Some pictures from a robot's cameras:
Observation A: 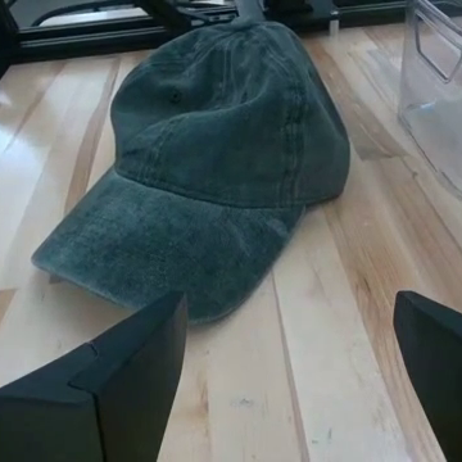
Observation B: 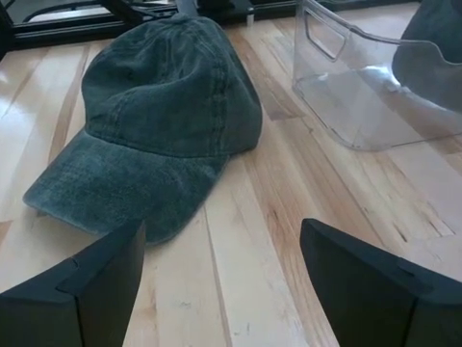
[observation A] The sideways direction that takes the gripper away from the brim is right.
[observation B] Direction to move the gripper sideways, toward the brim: left.
